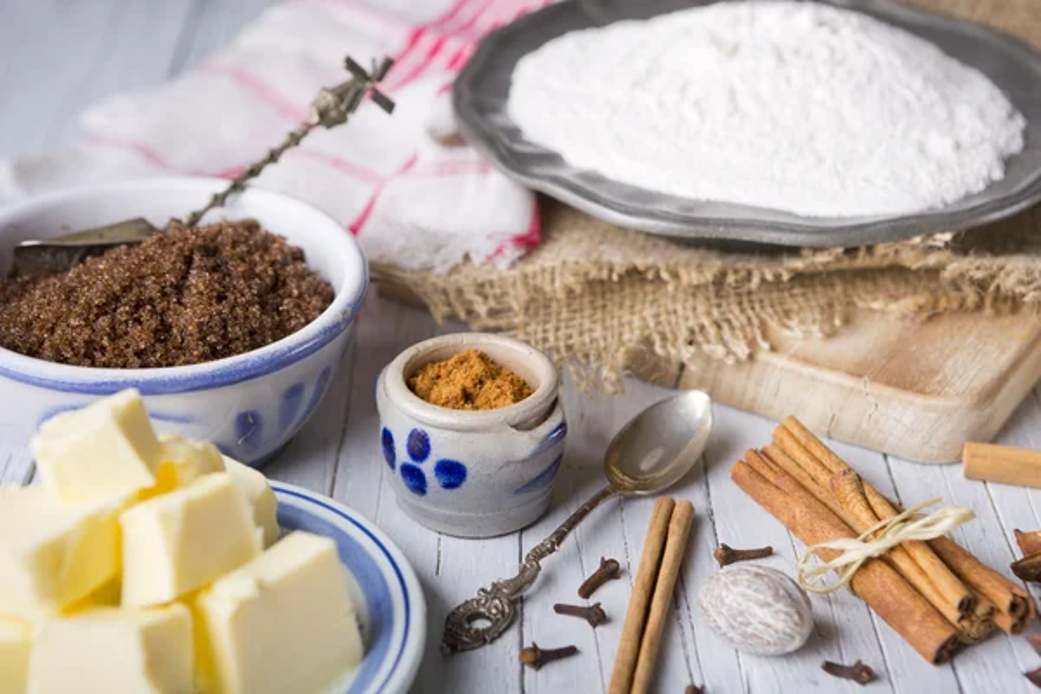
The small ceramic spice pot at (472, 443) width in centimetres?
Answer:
Approx. 5.3 cm
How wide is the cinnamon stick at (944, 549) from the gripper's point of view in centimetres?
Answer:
Approx. 0.9 cm
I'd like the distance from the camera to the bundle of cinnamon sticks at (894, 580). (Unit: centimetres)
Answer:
Approx. 39.4 cm
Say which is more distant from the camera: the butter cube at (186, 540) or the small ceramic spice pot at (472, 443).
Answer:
The small ceramic spice pot
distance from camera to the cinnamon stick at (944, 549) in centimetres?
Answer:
Approx. 40.2 cm
